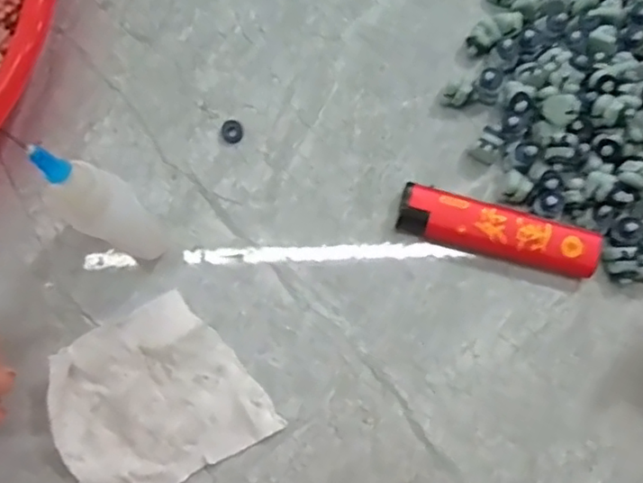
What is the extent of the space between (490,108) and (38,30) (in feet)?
0.590

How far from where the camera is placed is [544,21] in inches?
9.64

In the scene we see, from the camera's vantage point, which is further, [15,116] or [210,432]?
[15,116]

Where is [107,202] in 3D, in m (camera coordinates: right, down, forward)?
(-0.066, -0.012, 0.182)

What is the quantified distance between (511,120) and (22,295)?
0.201 m

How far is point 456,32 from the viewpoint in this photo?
25.4cm

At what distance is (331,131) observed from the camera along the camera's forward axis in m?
0.243

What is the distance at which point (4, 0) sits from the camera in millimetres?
228

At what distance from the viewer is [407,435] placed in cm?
22.1

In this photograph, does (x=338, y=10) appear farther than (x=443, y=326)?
Yes

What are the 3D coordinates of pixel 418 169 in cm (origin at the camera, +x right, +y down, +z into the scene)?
(4.0, -2.9, 24.3)

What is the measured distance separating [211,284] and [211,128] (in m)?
0.064

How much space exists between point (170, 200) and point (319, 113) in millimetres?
70

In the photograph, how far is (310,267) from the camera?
23.2 centimetres

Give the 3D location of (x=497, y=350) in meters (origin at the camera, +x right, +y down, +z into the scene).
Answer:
(0.068, 0.042, 0.228)

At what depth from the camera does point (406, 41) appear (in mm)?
253

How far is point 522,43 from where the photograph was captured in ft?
0.799

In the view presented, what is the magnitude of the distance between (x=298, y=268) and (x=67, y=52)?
131 millimetres

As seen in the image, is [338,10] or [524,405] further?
[338,10]

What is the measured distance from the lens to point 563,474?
0.221 metres

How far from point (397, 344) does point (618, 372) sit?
0.087m
